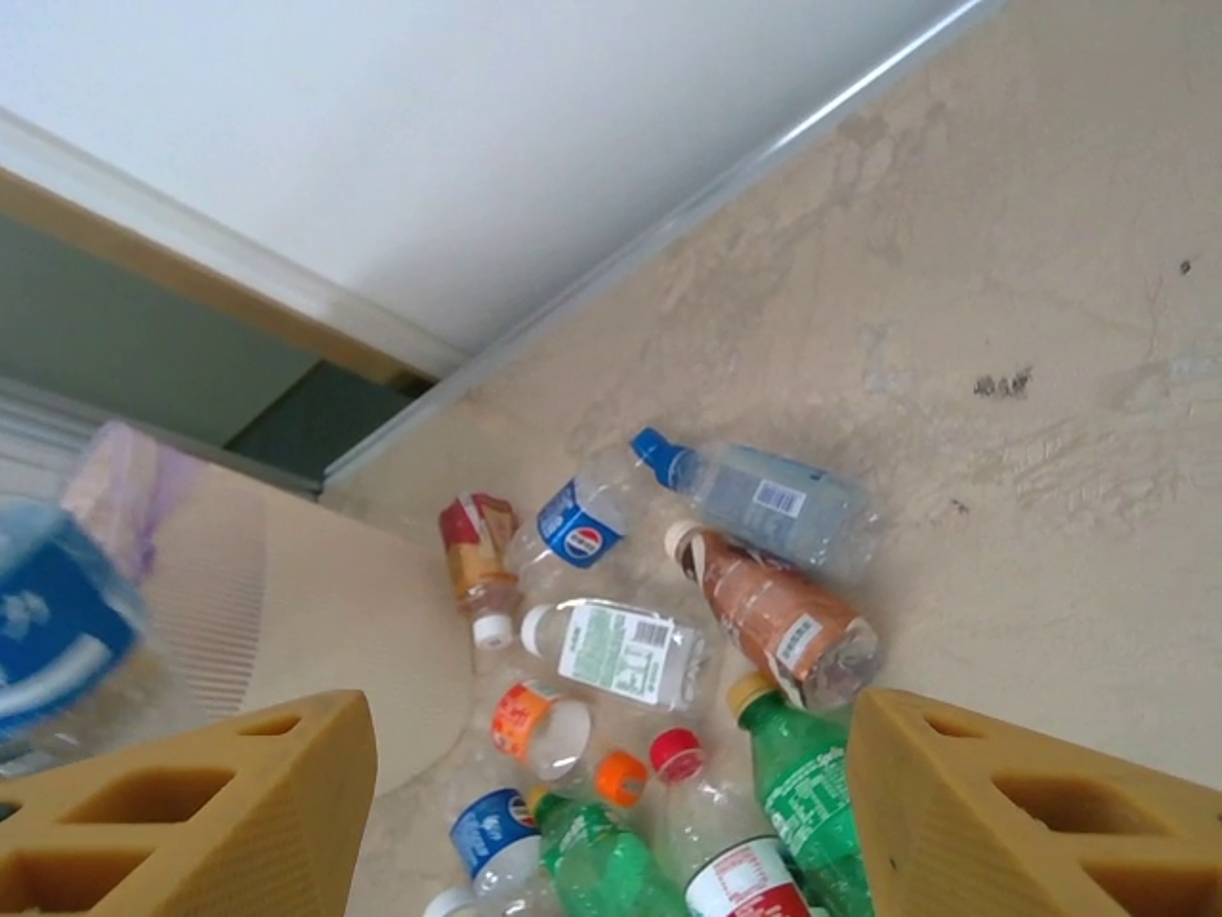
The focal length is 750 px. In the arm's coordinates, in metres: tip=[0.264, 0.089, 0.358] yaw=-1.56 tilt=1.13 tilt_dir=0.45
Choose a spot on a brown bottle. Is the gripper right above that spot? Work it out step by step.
Brown bottle: at (778, 616)
Spot straight below the gripper: (1162, 820)
Error right in the picture ≈ -0.136 m
Error up in the picture ≈ 0.101 m
Picture right, in the arm's axes = (cos(yaw), sin(yaw)) = (cos(-1.56), sin(-1.56)) = (0.011, -1.000)
Picture up, in the arm's axes = (-sin(yaw), cos(yaw)) = (1.000, 0.011)
Move = error right × picture right + error up × picture up = -0.136 × (0.011, -1.000) + 0.101 × (1.000, 0.011) = (0.100, 0.137) m
Target = tip + move = (0.264, 0.089) + (0.100, 0.137) = (0.364, 0.226) m
Length of the move = √(0.100² + 0.137²) = 0.170 m
Lined up (within 0.02 m)? 0.170 ≥ 0.02, so no
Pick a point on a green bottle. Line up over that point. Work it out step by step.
Green bottle: at (795, 746)
Spot straight below the gripper: (1162, 820)
Error right in the picture ≈ -0.141 m
Error up in the picture ≈ 0.037 m
Picture right, in the arm's axes = (cos(yaw), sin(yaw)) = (cos(-1.56), sin(-1.56)) = (0.011, -1.000)
Picture up, in the arm's axes = (-sin(yaw), cos(yaw)) = (1.000, 0.011)
Move = error right × picture right + error up × picture up = -0.141 × (0.011, -1.000) + 0.037 × (1.000, 0.011) = (0.035, 0.141) m
Target = tip + move = (0.264, 0.089) + (0.035, 0.141) = (0.299, 0.230) m
Length of the move = √(0.035² + 0.141²) = 0.145 m
Lined up already (within 0.02 m)? 0.145 ≥ 0.02, so no
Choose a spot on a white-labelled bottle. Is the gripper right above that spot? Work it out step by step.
White-labelled bottle: at (804, 514)
Spot straight below the gripper: (1162, 820)
Error right in the picture ≈ -0.116 m
Error up in the picture ≈ 0.157 m
Picture right, in the arm's axes = (cos(yaw), sin(yaw)) = (cos(-1.56), sin(-1.56)) = (0.011, -1.000)
Picture up, in the arm's axes = (-sin(yaw), cos(yaw)) = (1.000, 0.011)
Move = error right × picture right + error up × picture up = -0.116 × (0.011, -1.000) + 0.157 × (1.000, 0.011) = (0.156, 0.118) m
Target = tip + move = (0.264, 0.089) + (0.156, 0.118) = (0.420, 0.207) m
Length of the move = √(0.156² + 0.118²) = 0.196 m
Lined up (within 0.02 m)? 0.196 ≥ 0.02, so no
